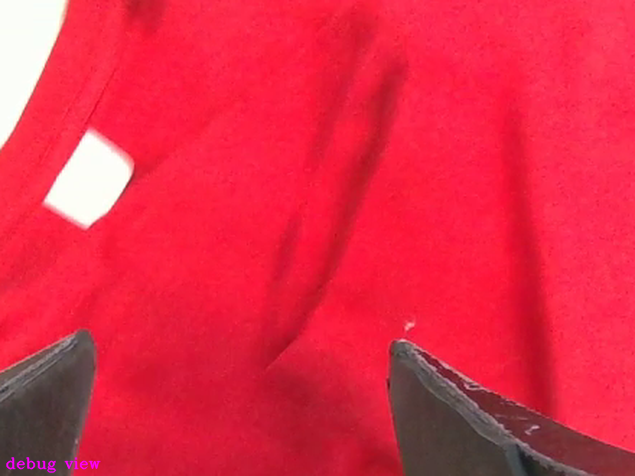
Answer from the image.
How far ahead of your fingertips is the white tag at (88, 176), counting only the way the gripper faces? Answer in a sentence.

Only counting the approach direction, the white tag at (88, 176) is forward of the fingertip plane by 10.5 centimeters.

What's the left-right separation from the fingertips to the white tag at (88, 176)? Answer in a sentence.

To line the gripper up with the white tag at (88, 176), it needs to move 6.9 centimeters left.

